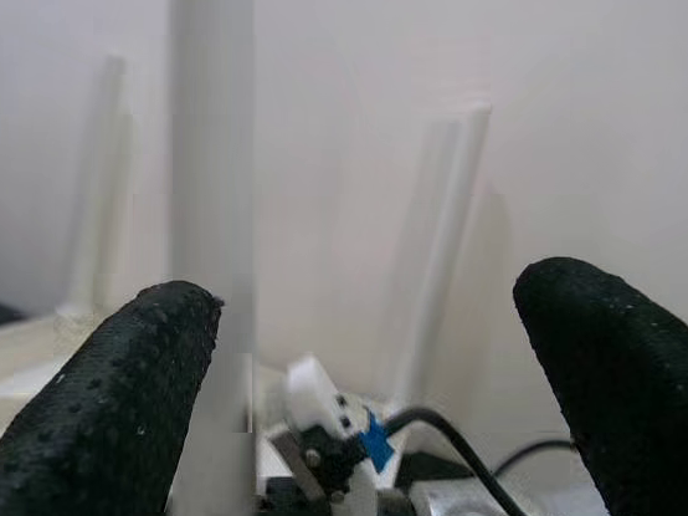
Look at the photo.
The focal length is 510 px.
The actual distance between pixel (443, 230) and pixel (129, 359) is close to 552 mm.
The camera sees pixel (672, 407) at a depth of 64 mm.
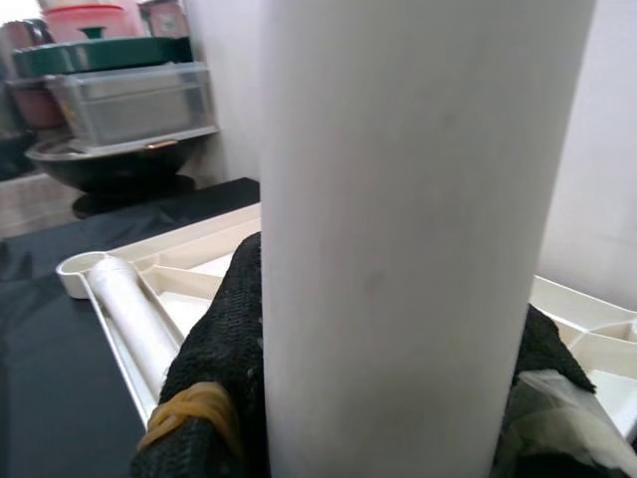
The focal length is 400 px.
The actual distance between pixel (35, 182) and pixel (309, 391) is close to 1206 mm.
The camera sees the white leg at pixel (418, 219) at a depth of 52 mm.
